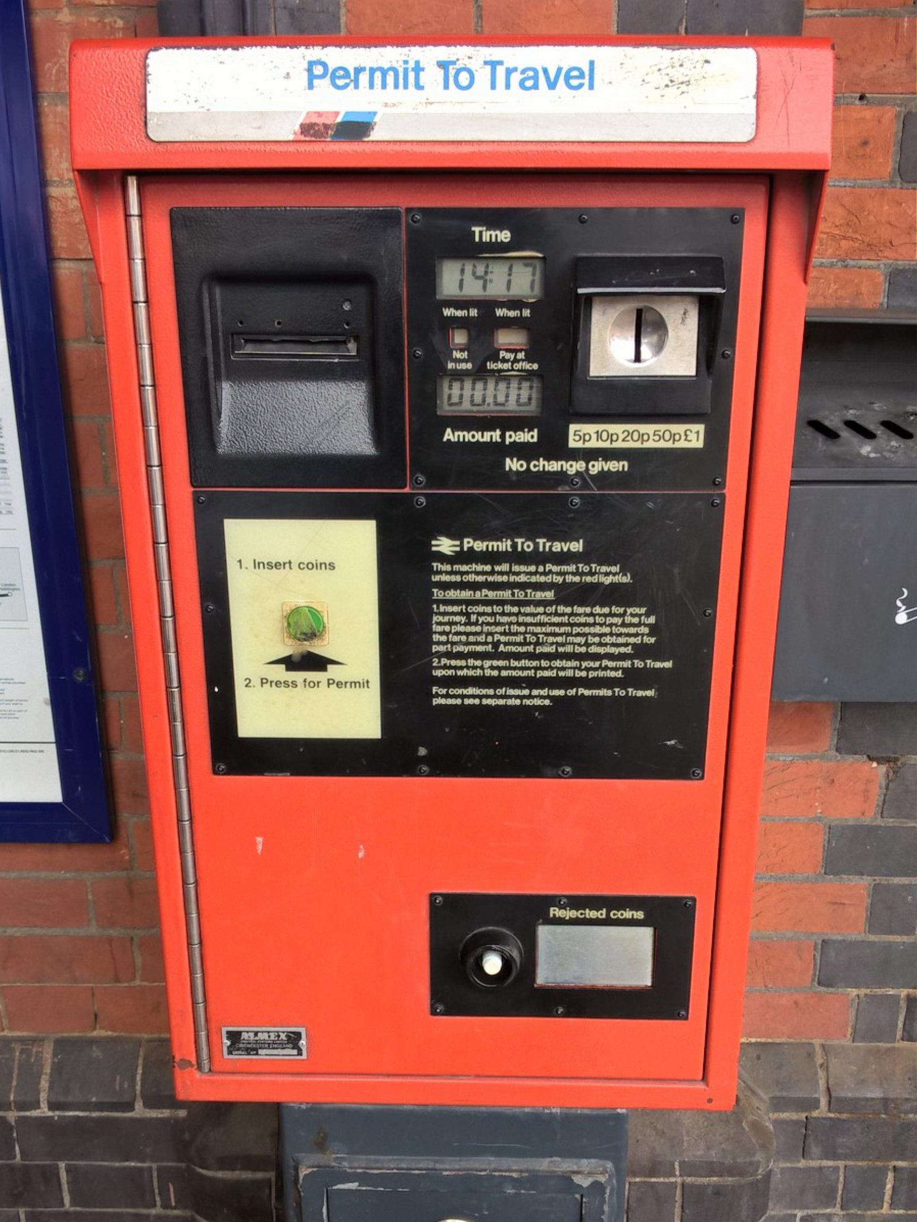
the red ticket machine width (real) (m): 0.58
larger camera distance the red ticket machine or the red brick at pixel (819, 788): red brick
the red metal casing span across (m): 0.60
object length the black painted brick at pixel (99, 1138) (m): 0.22
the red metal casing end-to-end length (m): 1.01
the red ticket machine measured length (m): 0.95
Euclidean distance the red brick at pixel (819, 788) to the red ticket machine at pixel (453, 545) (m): 0.72
